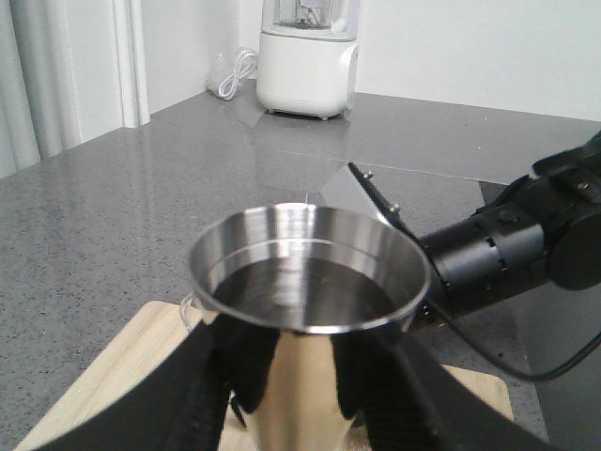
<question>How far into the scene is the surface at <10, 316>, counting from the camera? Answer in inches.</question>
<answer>14.6 in.</answer>
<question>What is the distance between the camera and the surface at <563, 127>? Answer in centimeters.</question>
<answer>112.4 cm.</answer>
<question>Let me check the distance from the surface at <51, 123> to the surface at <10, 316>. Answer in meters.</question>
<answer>0.403 m.</answer>
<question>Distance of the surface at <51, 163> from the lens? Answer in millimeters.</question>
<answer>651 mm.</answer>
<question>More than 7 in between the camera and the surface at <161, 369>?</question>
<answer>No.</answer>
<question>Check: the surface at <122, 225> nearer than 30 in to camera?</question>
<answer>Yes.</answer>
